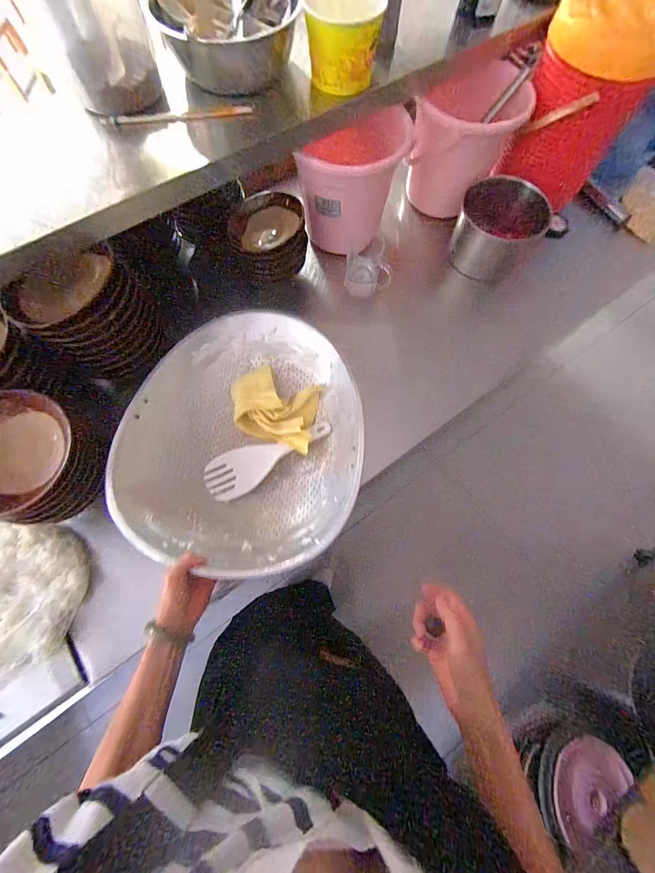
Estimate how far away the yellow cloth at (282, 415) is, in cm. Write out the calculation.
Endpoints: (231, 390), (315, 420)
Real size ≈ 17.6 cm
Size in the image = √((315 − 231)² + (420 − 390)²) = 89 px
Focal length ≈ 340 px
Depth = focal length × real size / size in the image = 340 × 17.6 / 89 = 67.2 cm
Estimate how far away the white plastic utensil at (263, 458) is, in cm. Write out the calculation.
Endpoints: (206, 488), (331, 426)
Real size ≈ 26.7 cm
Size in the image = √((331 − 206)² + (488 − 426)²) = 140 px
Depth = focal length × real size / size in the image = 340 × 26.7 / 140 = 64.8 cm
